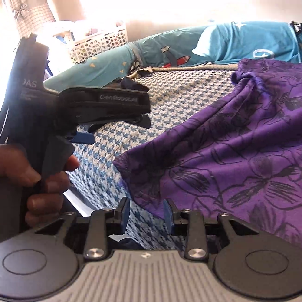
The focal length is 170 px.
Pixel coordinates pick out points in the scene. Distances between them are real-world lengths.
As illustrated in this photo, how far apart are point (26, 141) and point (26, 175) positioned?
0.090 feet

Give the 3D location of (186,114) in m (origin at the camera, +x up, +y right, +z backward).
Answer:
(0.071, 0.069, -0.333)

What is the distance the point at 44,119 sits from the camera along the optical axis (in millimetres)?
119

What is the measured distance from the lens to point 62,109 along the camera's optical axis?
0.127m

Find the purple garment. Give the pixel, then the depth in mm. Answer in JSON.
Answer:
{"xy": [249, 148], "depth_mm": 190}

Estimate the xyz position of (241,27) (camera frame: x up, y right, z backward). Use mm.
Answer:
(419, 304, -410)

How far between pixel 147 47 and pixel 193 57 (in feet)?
0.793

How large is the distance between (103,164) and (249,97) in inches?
10.85

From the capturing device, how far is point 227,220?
79 millimetres

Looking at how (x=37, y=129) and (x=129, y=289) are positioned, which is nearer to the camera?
(x=129, y=289)

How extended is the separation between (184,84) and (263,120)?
272 millimetres

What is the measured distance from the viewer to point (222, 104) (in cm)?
25.1

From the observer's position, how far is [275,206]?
126mm

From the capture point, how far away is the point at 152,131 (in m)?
0.317

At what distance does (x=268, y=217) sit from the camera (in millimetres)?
123

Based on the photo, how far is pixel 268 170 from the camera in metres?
0.159

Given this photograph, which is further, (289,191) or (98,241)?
(289,191)

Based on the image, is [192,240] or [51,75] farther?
[51,75]
